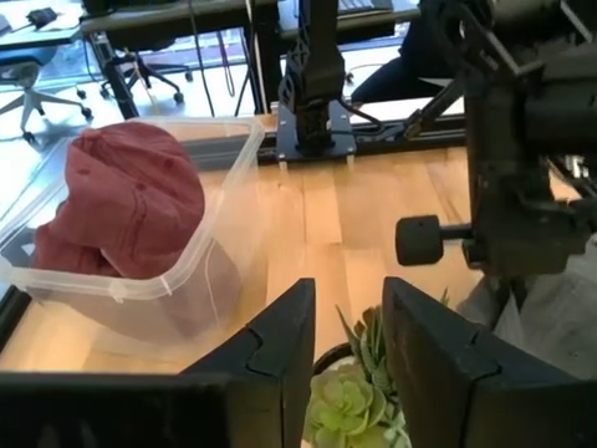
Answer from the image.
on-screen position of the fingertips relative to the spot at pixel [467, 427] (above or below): Above.
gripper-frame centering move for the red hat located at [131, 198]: Left 16.3 cm, down 3.6 cm.
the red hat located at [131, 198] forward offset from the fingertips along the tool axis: 22.6 cm.
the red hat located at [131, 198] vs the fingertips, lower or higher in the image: Higher.
